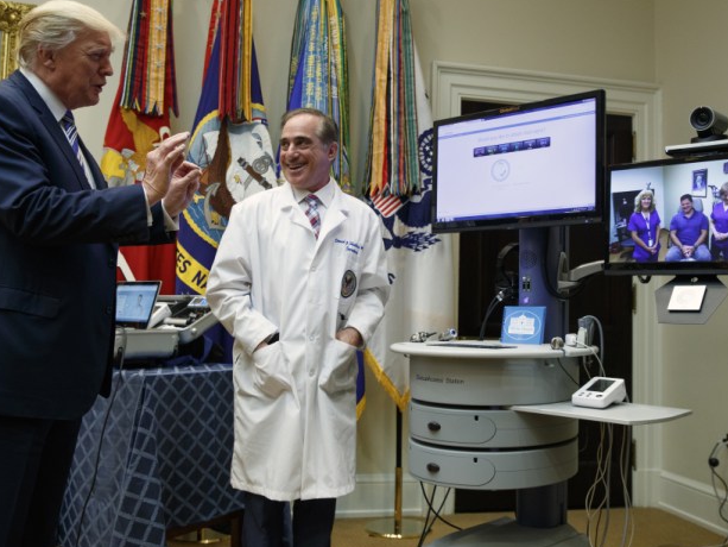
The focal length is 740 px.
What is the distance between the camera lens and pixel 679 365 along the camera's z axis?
3639 mm

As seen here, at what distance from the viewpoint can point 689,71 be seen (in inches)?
144

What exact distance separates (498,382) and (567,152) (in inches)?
27.6

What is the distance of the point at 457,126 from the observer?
2365 millimetres

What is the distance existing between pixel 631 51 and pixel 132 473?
10.7 ft

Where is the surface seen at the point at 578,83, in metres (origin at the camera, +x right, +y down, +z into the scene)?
(1.11, -0.98, 3.79)

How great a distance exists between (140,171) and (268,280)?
1.21 m

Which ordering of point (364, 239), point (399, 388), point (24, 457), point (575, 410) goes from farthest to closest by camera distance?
point (399, 388)
point (364, 239)
point (575, 410)
point (24, 457)

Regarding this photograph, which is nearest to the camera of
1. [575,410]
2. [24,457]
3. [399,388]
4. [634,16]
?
[24,457]

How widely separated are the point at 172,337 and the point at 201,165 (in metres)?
0.97

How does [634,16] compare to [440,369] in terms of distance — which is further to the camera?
[634,16]

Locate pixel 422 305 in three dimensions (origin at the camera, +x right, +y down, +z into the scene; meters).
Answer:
(0.26, 0.14, 3.24)

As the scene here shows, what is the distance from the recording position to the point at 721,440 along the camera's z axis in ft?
10.8

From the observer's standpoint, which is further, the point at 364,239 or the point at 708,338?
the point at 708,338

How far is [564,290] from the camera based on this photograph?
7.44 feet

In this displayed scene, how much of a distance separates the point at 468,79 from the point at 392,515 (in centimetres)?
213

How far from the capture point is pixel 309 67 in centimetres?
314

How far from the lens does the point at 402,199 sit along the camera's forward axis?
128 inches

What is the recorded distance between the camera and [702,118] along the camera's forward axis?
90.3 inches

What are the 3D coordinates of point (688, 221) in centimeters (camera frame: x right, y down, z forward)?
(95, -15, 214)

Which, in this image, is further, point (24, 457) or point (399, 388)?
point (399, 388)

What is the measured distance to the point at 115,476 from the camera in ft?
6.83

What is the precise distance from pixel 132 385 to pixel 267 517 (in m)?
0.54
